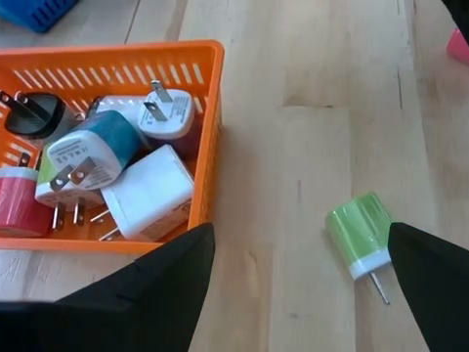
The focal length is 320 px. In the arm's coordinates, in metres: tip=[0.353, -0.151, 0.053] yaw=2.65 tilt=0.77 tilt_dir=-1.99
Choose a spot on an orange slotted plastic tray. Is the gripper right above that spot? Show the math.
Orange slotted plastic tray: pixel (80, 72)
Spot straight below the gripper: (303, 264)
Gap right in the image ~ -0.128 m
Gap up in the image ~ 0.105 m
Image right, in the arm's axes = (cos(yaw), sin(yaw)) = (cos(2.65), sin(2.65)) = (-0.882, 0.472)
Image up, in the arm's axes = (-sin(yaw), cos(yaw)) = (-0.472, -0.882)
Move = gap right * image right + gap up * image up = -0.128 * (-0.882, 0.472) + 0.105 * (-0.472, -0.882) = (0.063, -0.153) m
Goal = tip + move = (0.353, -0.151) + (0.063, -0.153) = (0.416, -0.304) m
Distance to move = sqrt(0.063**2 + (-0.153)**2) = 0.165 m
Lined up (within 0.02 m)? 0.165 >= 0.02, so no
